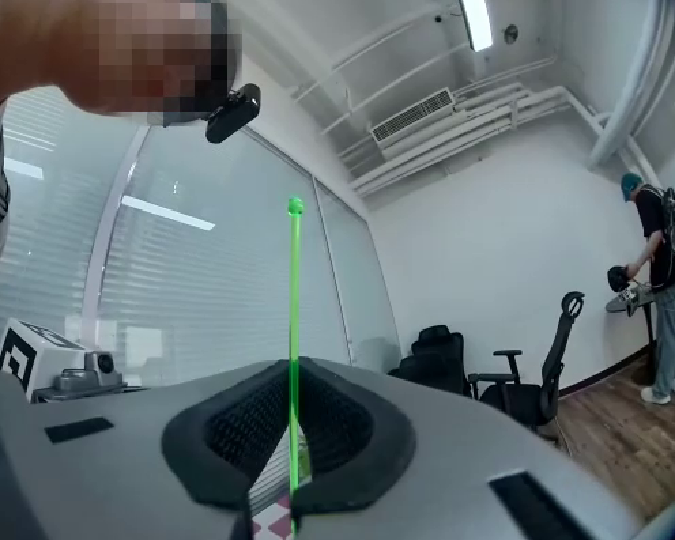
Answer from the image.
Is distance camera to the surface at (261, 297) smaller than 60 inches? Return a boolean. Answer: true
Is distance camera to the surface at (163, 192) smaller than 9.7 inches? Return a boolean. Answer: false
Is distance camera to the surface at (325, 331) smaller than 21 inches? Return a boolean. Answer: false
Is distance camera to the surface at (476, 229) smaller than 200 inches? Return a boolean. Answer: true
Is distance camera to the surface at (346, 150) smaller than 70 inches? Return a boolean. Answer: false
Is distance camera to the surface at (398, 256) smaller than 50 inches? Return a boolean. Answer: false
